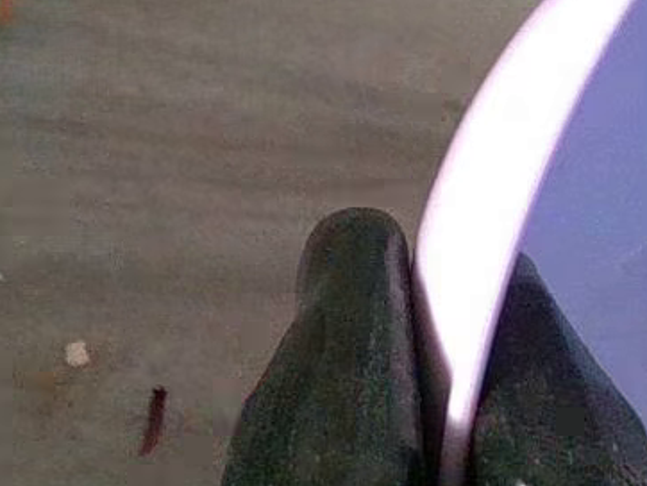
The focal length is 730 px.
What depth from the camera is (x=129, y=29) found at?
174 millimetres

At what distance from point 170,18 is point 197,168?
0.140 ft

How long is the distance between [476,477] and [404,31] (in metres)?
0.166

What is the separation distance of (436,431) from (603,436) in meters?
0.015

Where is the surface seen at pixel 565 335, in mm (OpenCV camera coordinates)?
(22, 8, 66)

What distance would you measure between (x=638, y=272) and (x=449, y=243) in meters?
0.065

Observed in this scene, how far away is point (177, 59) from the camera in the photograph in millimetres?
175

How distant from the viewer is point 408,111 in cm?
19.3

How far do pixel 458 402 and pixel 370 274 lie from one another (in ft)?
0.050

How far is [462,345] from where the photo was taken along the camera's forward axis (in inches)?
2.62

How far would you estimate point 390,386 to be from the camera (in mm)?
63

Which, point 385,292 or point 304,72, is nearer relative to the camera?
point 385,292

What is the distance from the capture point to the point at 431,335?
72 millimetres

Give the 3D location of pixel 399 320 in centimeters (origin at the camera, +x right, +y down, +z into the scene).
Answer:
(0.7, 0.7, 6.9)

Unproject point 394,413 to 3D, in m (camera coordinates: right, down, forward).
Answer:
(0.006, 0.014, 0.061)

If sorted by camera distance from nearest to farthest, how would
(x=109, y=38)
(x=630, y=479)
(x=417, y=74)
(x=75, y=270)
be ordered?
(x=630, y=479) < (x=75, y=270) < (x=109, y=38) < (x=417, y=74)

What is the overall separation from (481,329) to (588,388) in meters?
0.010

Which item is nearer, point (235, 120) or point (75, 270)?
point (75, 270)

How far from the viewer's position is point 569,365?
0.064 m

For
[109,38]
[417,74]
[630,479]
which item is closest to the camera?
[630,479]

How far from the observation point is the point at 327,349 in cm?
6.5

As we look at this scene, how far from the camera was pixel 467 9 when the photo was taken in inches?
8.61

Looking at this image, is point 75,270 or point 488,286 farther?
point 75,270
